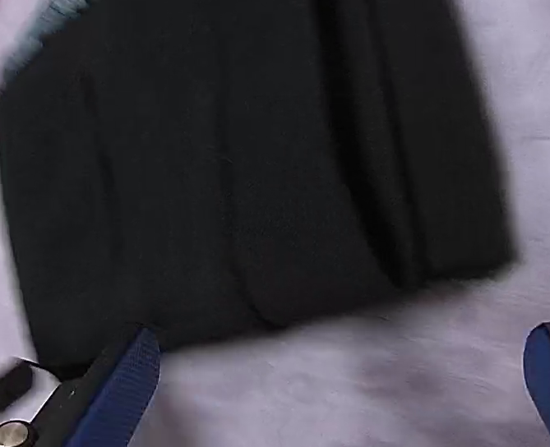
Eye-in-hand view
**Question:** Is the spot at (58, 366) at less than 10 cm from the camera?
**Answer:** nope

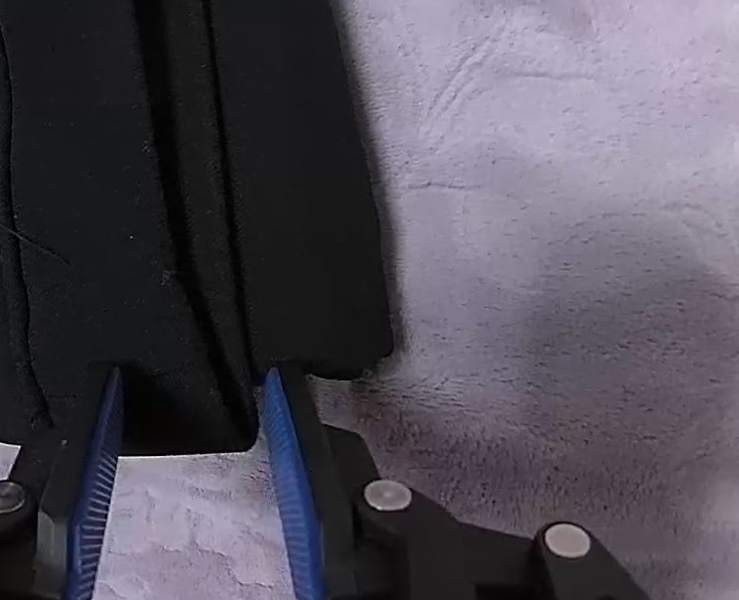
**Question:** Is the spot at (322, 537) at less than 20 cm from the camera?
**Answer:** yep

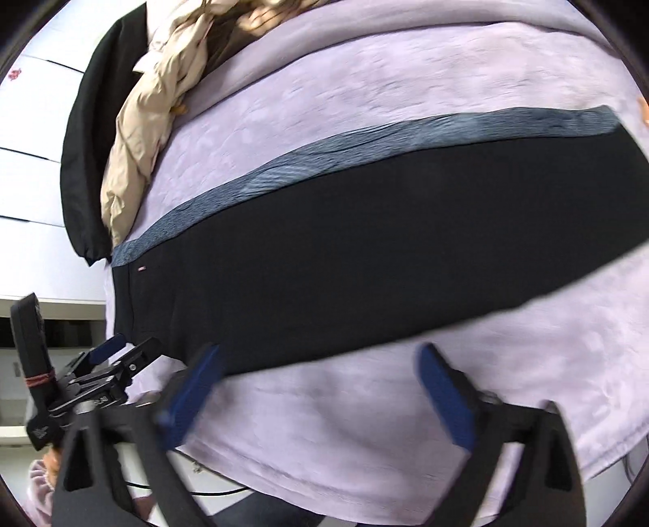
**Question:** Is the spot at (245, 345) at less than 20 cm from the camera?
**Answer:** nope

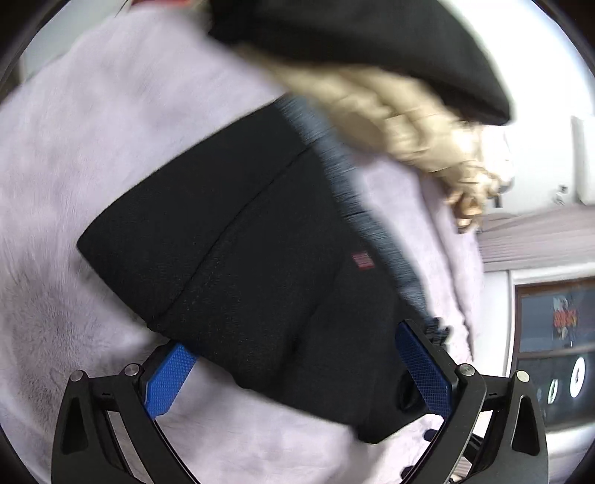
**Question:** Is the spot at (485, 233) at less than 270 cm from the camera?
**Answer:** yep

